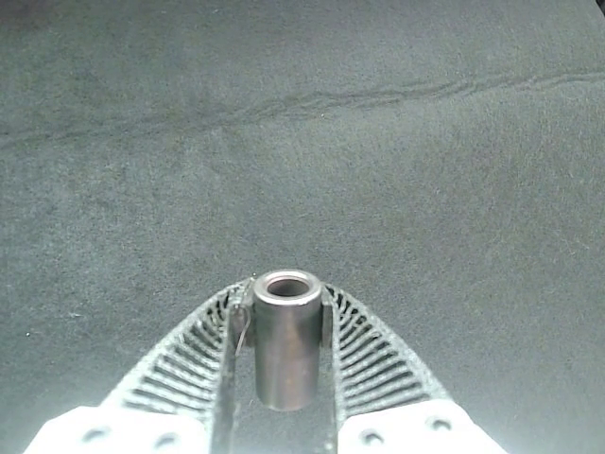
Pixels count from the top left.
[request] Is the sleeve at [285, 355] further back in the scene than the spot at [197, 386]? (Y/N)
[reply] Y
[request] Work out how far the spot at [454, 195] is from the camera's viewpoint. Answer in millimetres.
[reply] 309 mm
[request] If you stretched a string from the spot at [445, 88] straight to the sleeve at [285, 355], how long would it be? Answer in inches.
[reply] 11.1 in
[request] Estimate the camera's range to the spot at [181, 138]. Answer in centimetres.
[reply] 26.2 cm
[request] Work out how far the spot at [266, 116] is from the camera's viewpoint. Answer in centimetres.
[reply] 28.4 cm
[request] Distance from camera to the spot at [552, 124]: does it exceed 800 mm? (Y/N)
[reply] N
